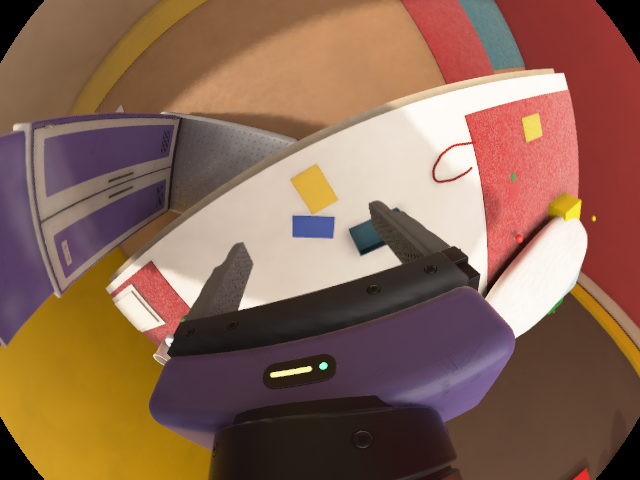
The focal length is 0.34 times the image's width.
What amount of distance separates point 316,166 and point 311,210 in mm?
94

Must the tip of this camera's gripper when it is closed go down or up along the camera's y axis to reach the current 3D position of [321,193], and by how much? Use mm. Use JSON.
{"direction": "up", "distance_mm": 91}

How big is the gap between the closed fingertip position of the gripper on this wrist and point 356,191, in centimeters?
29.4

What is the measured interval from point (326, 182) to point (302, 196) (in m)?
0.057

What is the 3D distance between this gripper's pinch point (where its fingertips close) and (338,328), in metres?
0.130

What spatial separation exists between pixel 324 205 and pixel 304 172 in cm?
8.1

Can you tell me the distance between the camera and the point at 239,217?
1.536 ft

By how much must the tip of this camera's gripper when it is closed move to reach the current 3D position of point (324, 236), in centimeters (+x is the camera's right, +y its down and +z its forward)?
(2.0, -0.3, 30.5)

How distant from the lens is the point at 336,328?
5.9 cm

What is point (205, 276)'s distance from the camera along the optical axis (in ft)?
1.765

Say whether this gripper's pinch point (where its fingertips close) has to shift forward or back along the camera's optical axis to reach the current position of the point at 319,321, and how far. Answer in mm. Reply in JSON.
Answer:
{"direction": "back", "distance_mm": 123}

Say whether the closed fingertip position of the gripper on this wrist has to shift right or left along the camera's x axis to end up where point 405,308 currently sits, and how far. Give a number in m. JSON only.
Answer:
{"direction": "right", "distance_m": 0.035}

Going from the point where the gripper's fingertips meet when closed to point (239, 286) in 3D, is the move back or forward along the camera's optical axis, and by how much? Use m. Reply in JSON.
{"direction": "back", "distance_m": 0.037}

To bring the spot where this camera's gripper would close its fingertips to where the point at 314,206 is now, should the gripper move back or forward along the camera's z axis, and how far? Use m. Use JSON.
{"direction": "forward", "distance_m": 0.273}

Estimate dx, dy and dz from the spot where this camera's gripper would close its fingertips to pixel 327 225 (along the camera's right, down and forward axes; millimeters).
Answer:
(26, -27, 293)

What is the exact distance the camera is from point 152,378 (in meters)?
1.072

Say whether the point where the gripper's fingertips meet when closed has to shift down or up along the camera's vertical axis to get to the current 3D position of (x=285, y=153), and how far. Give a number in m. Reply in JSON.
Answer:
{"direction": "up", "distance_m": 0.187}

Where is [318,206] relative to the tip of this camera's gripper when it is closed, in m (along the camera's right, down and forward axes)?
(0.007, -0.066, 0.274)

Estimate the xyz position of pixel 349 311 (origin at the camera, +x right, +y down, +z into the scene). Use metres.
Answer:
(0.009, 0.021, 0.062)

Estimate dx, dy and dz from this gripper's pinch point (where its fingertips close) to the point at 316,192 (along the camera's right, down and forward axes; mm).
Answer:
(3, -93, 260)
